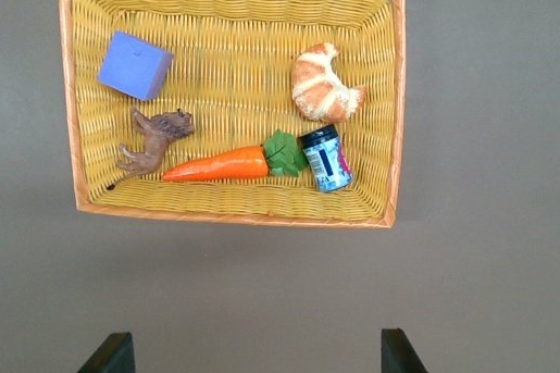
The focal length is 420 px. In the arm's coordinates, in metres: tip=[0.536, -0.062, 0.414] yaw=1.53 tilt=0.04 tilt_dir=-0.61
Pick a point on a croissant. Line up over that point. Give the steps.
Croissant: at (322, 99)
Where the gripper would land: (283, 182)
Error right in the image ≈ 0.050 m
Error up in the image ≈ 0.106 m
Image right, in the arm's axes = (cos(yaw), sin(yaw)) = (cos(1.53), sin(1.53)) = (0.041, 0.999)
Image up, in the arm's axes = (-sin(yaw), cos(yaw)) = (-0.999, 0.041)
Move = error right × image right + error up × image up = 0.050 × (0.041, 0.999) + 0.106 × (-0.999, 0.041) = (-0.104, 0.054) m
New position = tip + move = (0.536, -0.062) + (-0.104, 0.054) = (0.432, -0.008) m
Distance to move = √((-0.104)² + 0.054²) = 0.117 m
Already lined up (within 0.02 m)? 0.117 ≥ 0.02, so no
